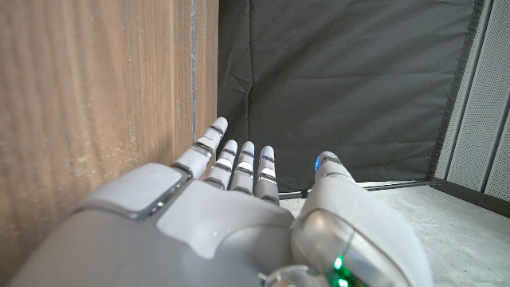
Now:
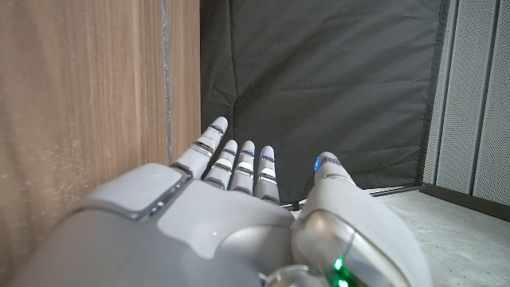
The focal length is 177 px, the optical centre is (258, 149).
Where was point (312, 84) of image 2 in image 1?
[330, 73]
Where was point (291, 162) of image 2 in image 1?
[303, 151]
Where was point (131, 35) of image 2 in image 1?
[168, 30]
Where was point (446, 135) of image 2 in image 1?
[464, 131]
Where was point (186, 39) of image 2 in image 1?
[208, 25]
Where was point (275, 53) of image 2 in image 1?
[294, 39]
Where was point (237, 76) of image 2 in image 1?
[254, 63]
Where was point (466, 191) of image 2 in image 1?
[478, 189]
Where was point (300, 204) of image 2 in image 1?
[308, 193]
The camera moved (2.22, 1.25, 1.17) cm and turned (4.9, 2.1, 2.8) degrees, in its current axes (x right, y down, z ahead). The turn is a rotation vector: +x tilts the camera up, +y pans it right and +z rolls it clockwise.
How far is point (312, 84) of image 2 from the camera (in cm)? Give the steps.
Match in image 1: (330, 73)
Lens distortion: small, but non-square pixels can throw off triangulation
Depth by eye ≈ 59.5 cm
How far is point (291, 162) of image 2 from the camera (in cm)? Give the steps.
Match in image 1: (303, 151)
Lens distortion: small
Corrected for the turn = (303, 151) rotated by (-4.9, -2.1, -2.8) degrees = (297, 164)
Parallax in x = 297 - 291 = 6 px, too small to triangulate
Depth by eye ≈ 62.5 cm
